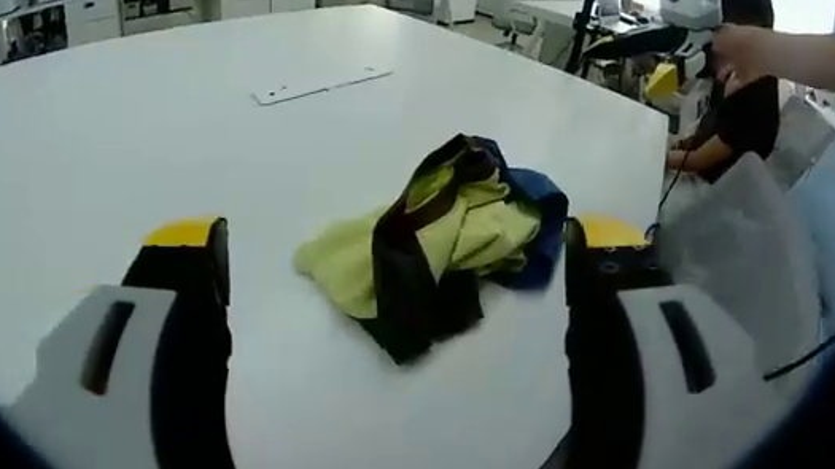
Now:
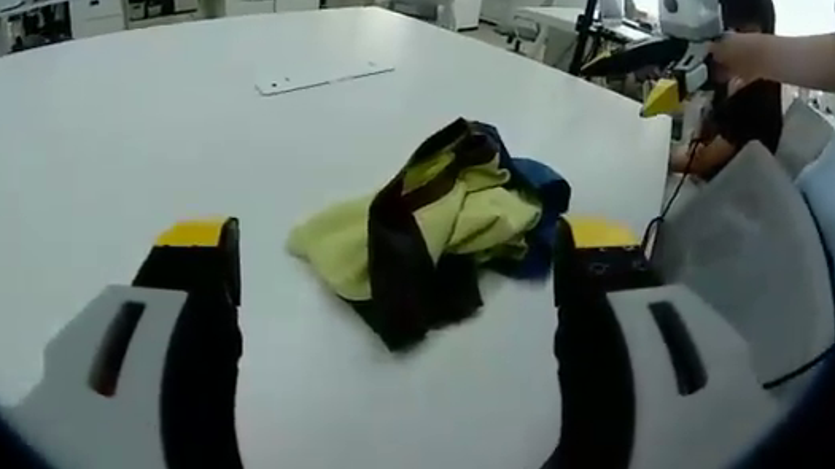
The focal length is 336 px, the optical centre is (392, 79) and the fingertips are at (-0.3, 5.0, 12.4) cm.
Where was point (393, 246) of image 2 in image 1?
[397, 266]
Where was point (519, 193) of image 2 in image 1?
[518, 205]
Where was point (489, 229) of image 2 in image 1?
[488, 246]
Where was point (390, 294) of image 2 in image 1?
[395, 311]
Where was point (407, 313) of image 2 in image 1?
[412, 329]
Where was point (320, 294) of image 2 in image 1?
[328, 313]
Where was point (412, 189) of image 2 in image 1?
[415, 209]
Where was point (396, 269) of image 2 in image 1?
[400, 287]
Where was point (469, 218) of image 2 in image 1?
[470, 236]
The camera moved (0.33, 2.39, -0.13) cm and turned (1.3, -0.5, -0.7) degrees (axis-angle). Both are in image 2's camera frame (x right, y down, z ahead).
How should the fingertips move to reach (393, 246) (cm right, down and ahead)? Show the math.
In image 1: (397, 266)
Lens distortion: too large to triangulate
Depth by eye: about 21.2 cm
Right of the camera: about 0.1 cm
Down from the camera: about 11.6 cm
From the fingertips = (right, down, depth) - fingertips = (0.1, 11.6, 21.2) - (-0.3, 5.0, 12.4) = (0.4, 6.6, 8.8) cm
Between the fingers? no
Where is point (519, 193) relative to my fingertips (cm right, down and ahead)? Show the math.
In image 1: (518, 205)
Lens distortion: too large to triangulate
Depth by eye: about 31.1 cm
Right of the camera: about 12.9 cm
Down from the camera: about 11.6 cm
From the fingertips = (right, down, depth) - fingertips = (12.9, 11.6, 31.1) - (-0.3, 5.0, 12.4) = (13.2, 6.6, 18.7) cm
Between the fingers? no
